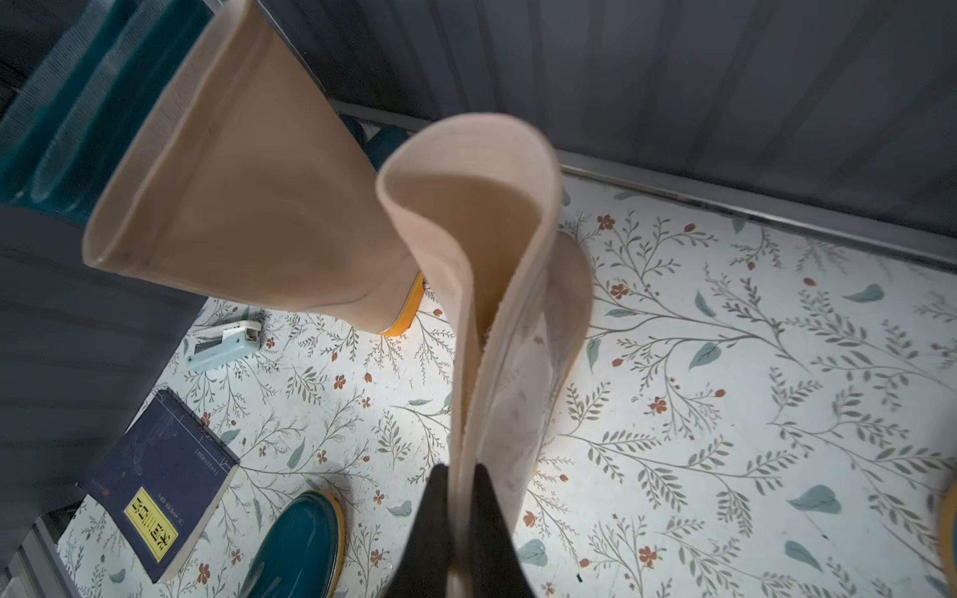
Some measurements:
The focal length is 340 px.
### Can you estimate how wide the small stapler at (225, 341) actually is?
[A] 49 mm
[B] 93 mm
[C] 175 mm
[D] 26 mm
A

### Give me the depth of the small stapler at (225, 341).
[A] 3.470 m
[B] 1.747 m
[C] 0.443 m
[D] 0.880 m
C

